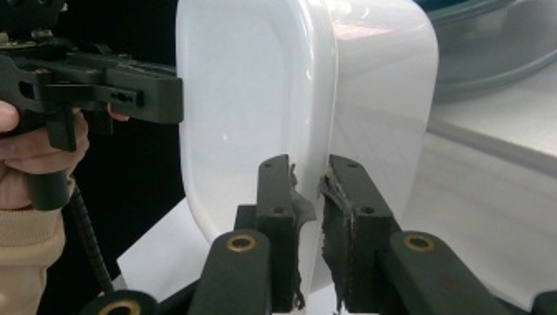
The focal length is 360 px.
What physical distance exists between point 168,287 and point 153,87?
0.386 meters

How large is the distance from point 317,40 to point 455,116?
37.8cm

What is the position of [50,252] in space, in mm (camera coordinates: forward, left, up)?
(308, 197, -83)

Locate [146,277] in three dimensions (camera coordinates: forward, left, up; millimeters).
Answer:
(515, 190, -174)

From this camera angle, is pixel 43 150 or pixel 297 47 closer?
pixel 297 47

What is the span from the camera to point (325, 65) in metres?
0.100

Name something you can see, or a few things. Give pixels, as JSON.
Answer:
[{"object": "container", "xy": [292, 92]}]

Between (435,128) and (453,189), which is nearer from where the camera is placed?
(453,189)

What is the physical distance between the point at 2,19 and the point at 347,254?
234 mm

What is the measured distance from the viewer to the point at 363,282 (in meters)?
0.077

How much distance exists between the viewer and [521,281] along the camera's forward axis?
0.936ft

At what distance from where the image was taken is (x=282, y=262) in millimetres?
75

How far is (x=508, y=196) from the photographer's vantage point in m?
0.335

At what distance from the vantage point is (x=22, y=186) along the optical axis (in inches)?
9.96

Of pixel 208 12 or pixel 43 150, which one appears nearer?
pixel 208 12

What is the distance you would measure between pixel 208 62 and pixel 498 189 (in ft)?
1.009

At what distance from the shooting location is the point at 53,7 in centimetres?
22.7

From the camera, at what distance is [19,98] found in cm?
18.2
